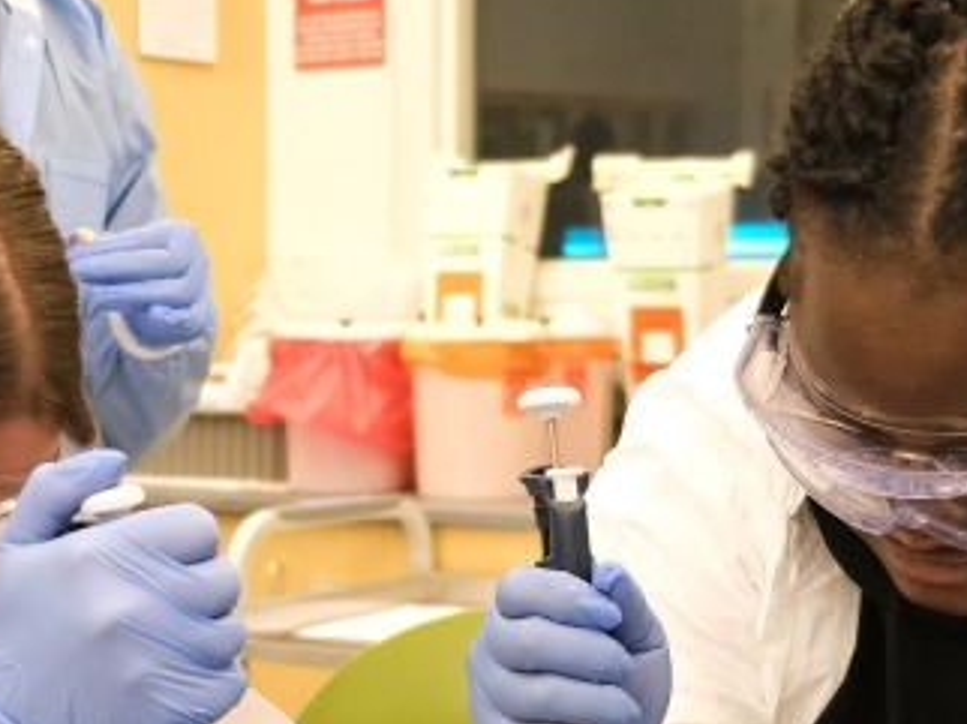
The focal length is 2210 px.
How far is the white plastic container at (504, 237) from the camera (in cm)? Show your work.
Endpoints: (494, 160), (494, 324)
True size ≈ 27.5 cm
Size in pixels = 324 − 160 = 164 px
Distance = focal length × true size ÷ size in pixels = 2210 × 27.5 ÷ 164 = 370.6 cm
